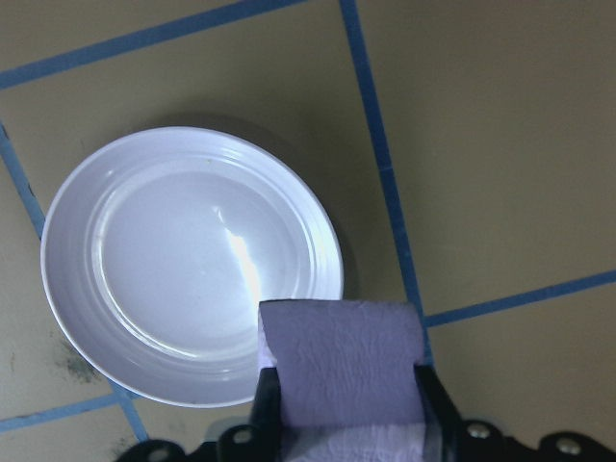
[request] camera distance: the purple block near (342, 361) less than the lavender plate near (144, 269)? Yes or no?
[reply] Yes
[request] camera distance: pixel (531, 57) less than pixel (277, 378)? Yes or no?
[reply] No
[request] camera distance: pixel (467, 432) less than pixel (116, 48)? Yes or no?
[reply] Yes
[request] So is pixel (104, 197) further from the camera than 10 cm, would you say? Yes or no?
[reply] Yes
[request] Find the distance between the purple block near (342, 361) and the lavender plate near (144, 269). Reply in plain English.
[reply] I'd say 21.2 cm.
